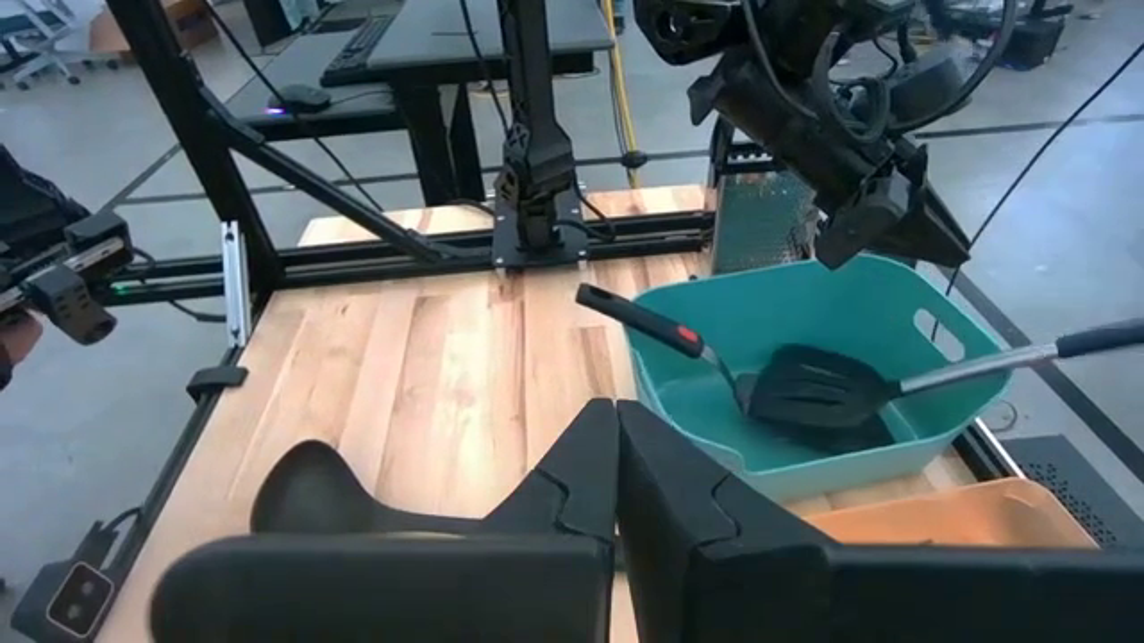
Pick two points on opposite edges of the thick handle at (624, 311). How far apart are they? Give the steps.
True size ≈ 11.8 cm
Edges: (578, 289), (704, 350)
Size in pixels = √((704 - 578)² + (350 - 289)²) = 140 px
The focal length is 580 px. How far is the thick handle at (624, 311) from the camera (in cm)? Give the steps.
Depth = focal length × true size / size in pixels = 580 × 11.8 / 140 = 48.9 cm
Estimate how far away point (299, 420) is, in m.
0.596
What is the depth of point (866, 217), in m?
0.333
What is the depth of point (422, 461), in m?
0.546
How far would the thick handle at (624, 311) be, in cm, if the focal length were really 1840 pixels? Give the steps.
Depth = focal length × true size / size in pixels = 1840 × 11.8 / 140 = 155.1 cm
